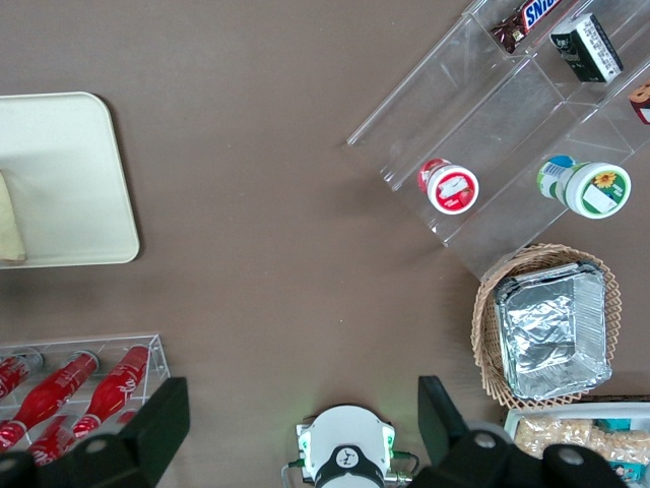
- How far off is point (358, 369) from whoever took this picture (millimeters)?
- around 723 mm
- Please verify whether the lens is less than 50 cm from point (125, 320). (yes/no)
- no
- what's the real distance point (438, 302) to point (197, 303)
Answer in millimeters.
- around 404 mm
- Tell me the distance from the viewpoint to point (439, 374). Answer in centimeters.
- around 75.6 cm
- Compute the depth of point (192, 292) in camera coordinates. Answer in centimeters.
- around 66.6 cm
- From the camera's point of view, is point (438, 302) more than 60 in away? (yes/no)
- no
